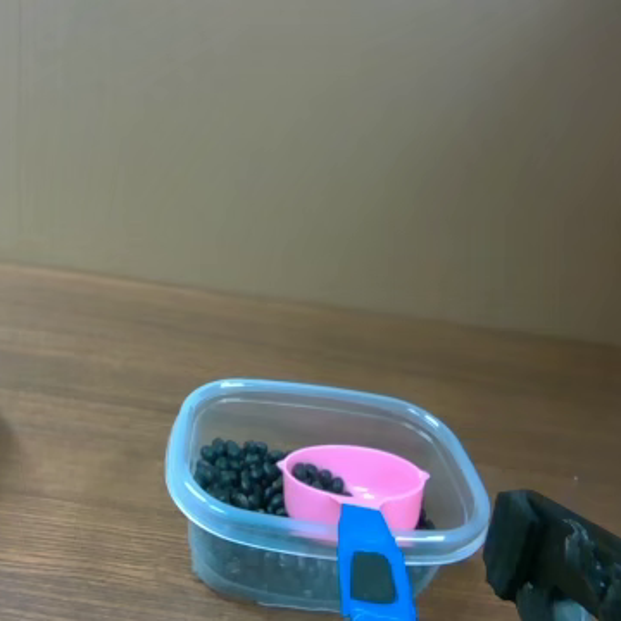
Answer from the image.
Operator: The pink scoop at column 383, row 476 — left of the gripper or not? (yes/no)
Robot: no
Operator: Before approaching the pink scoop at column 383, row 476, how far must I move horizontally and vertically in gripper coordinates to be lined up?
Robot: You'd move 8.3 centimeters right and 14.6 centimeters down.
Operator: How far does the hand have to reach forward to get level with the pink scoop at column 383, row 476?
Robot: Looks like 17.6 centimeters.
